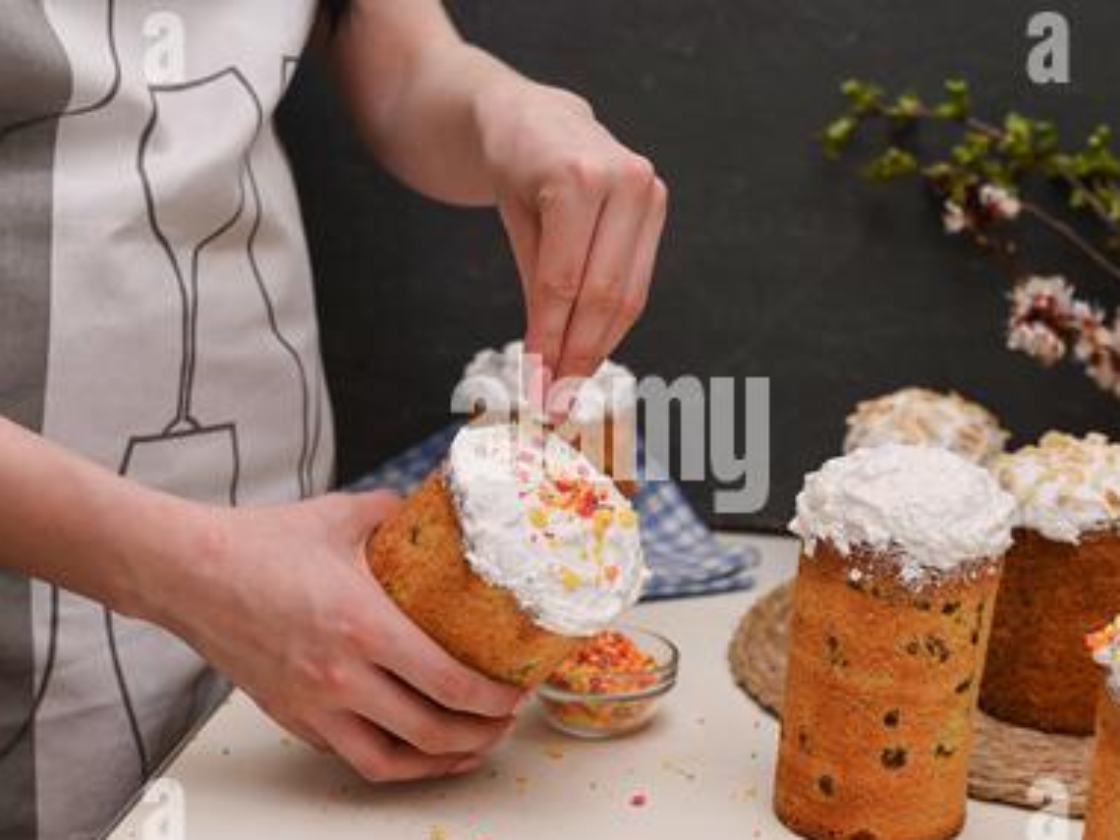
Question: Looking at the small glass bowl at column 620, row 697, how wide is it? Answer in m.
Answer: 0.06 m

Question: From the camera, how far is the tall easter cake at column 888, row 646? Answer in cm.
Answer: 100 cm

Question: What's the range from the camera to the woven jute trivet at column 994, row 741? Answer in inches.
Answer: 44 in

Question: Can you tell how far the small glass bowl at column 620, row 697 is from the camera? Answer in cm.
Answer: 112 cm

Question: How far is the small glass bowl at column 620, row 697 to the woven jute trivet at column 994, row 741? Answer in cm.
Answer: 17 cm

